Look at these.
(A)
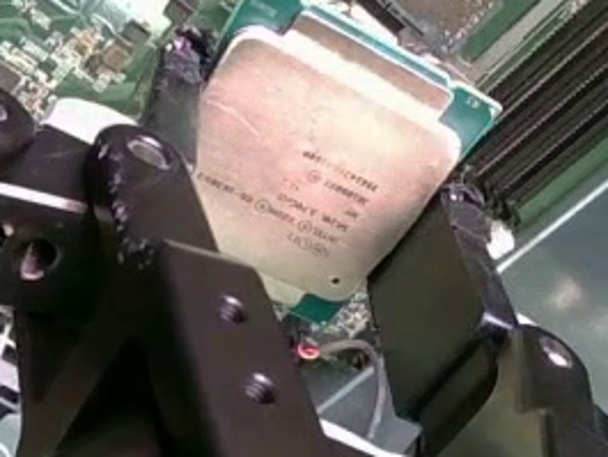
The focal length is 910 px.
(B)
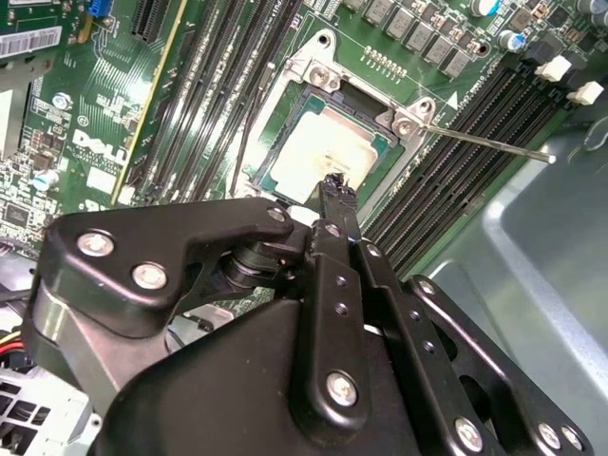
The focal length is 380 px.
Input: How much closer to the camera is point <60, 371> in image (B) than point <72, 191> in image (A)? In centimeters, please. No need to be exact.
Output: 4 centimetres.
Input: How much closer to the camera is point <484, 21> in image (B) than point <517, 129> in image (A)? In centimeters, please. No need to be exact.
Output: 13 centimetres.
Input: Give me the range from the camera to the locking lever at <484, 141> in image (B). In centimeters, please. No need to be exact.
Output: Approximately 14 centimetres.
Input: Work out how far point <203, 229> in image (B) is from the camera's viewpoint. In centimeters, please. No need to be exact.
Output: Approximately 9 centimetres.
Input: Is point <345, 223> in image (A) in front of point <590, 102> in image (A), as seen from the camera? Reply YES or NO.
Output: YES.
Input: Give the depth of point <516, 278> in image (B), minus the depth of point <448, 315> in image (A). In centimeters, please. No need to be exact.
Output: 3 centimetres.
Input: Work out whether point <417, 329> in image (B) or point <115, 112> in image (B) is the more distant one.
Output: Point <115, 112> in image (B).
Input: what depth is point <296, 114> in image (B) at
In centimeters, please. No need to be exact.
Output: Approximately 17 centimetres.
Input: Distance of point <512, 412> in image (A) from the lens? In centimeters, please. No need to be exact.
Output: Approximately 11 centimetres.
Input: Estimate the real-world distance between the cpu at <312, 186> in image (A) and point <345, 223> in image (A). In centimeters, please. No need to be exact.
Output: Approximately 1 centimetre.
